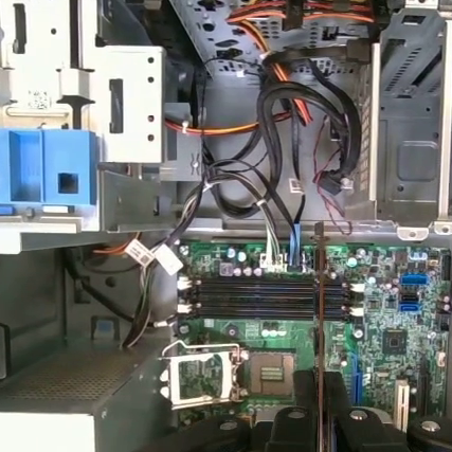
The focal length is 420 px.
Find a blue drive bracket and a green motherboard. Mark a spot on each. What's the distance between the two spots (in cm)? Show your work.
Blue drive bracket: at (4, 170), depth: about 21.5 cm
Green motherboard: at (385, 338), depth: about 37.6 cm
Gap across the image: about 26.3 cm
Depth gap = 37.6 - 21.5 = 16.1 cm
Total distance = sqrt(gap across the image^2 + depth gap^2) = sqrt(26.3^2 + 16.1^2) = 30.8 cm
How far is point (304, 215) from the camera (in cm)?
37.7
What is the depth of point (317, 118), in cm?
36.5
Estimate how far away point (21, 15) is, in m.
0.22
